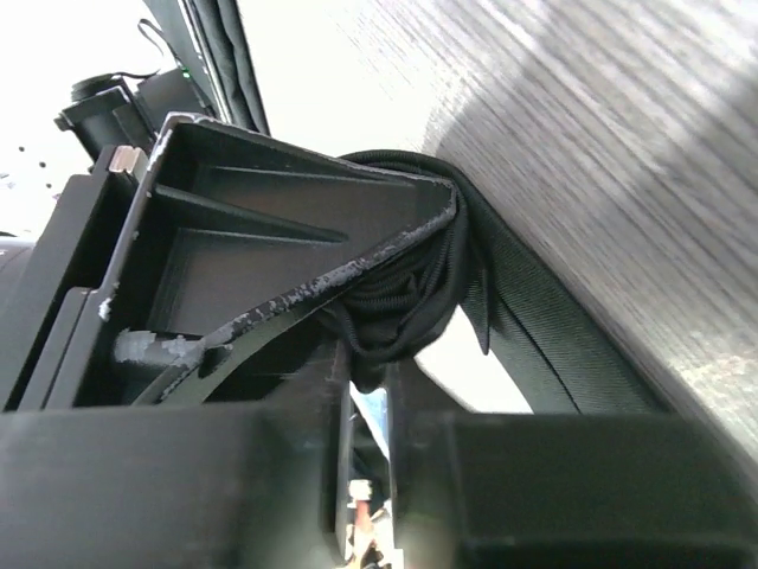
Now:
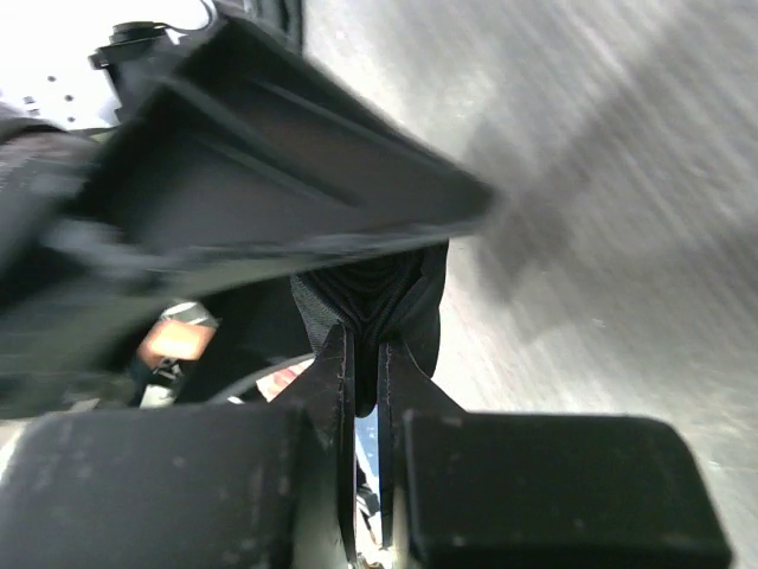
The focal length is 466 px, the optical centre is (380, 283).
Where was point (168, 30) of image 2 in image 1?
[125, 78]
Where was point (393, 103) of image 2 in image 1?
[346, 123]
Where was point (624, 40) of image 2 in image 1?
[554, 35]
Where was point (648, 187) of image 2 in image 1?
[611, 191]
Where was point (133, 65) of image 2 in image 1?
[96, 120]
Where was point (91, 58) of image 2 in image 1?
[57, 121]
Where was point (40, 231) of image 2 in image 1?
moved
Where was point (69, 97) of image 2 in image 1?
[42, 164]
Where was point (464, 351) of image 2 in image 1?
[466, 364]
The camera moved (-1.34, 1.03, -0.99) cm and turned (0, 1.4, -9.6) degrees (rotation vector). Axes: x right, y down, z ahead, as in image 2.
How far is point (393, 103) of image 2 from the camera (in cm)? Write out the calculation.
Match in image 1: (346, 123)
Lens distortion: small
Corrected for the turn = (346, 123) rotated by (0, -1.4, 9.6) degrees = (362, 118)
Shift in x = 362 - 393 = -31 px
Pixels from centre = 362 - 380 = -18 px
Depth = (focal length * move right - pixels from centre * move ahead) / shift = (466 * (-1.34) - (-18) * (-0.99)) / (-31) = (-624.44 - 17.82) / (-31) = -642.26 / (-31) = 20.7 cm
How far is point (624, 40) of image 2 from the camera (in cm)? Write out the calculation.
Match in image 1: (554, 35)
Lens distortion: small
Corrected for the turn = (554, 35) rotated by (0, -1.4, 9.6) degrees = (580, 69)
Shift in x = 580 - 624 = -44 px
Pixels from centre = 580 - 380 = 200 px
Depth = (focal length * move right - pixels from centre * move ahead) / shift = (466 * (-1.34) - 200 * (-0.99)) / (-44) = (-624.44 - (-198)) / (-44) = -426.44 / (-44) = 9.7 cm
